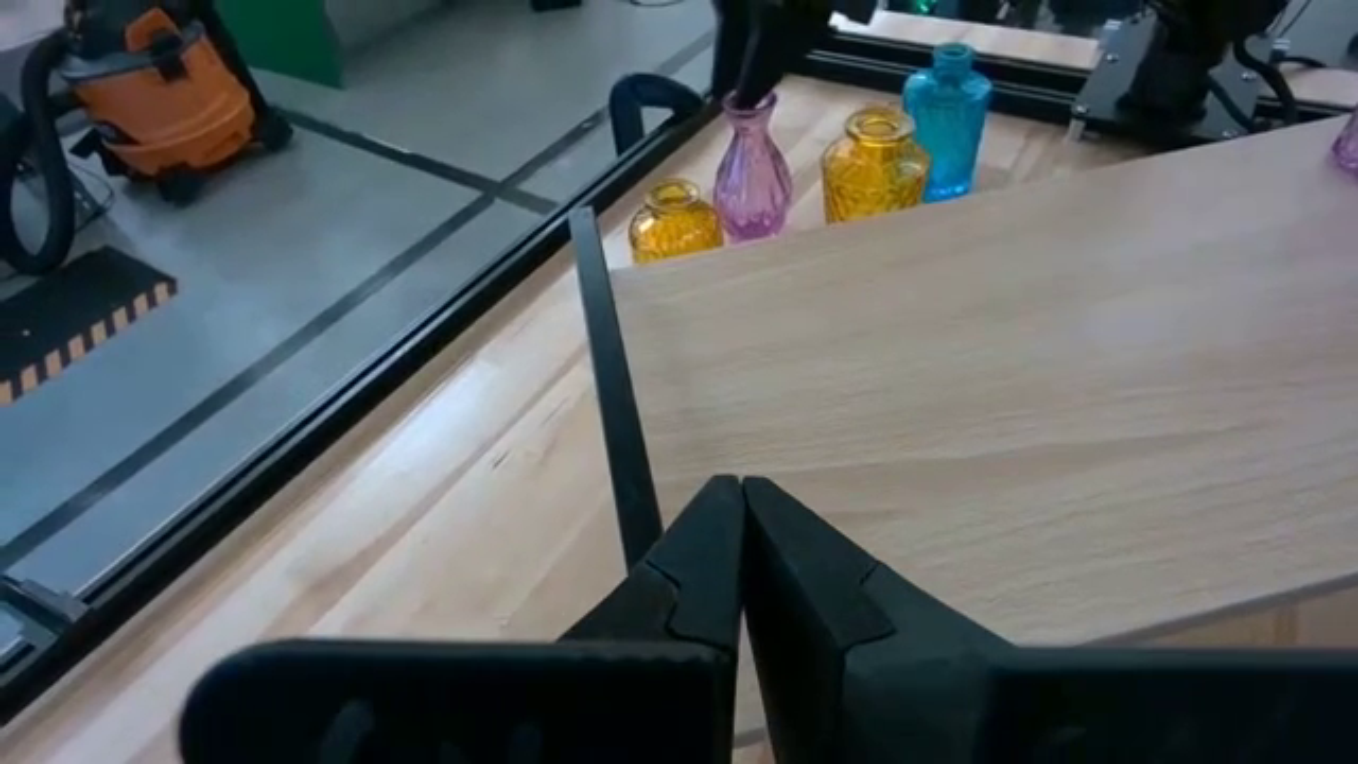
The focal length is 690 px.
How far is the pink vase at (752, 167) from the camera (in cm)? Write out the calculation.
True size ~ 5.3 cm
Edges: (720, 169), (788, 166)
Size in pixels = sqrt((788 - 720)**2 + (169 - 166)**2) = 68 px
Depth = focal length * true size / size in pixels = 690 * 5.3 / 68 = 53.8 cm
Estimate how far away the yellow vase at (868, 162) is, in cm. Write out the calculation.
True size ~ 6.9 cm
Edges: (822, 167), (926, 156)
Size in pixels = sqrt((926 - 822)**2 + (167 - 156)**2) = 105 px
Depth = focal length * true size / size in pixels = 690 * 6.9 / 105 = 45.3 cm
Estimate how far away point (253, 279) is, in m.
2.06
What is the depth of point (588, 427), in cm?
43.5
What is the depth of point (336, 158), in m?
2.51
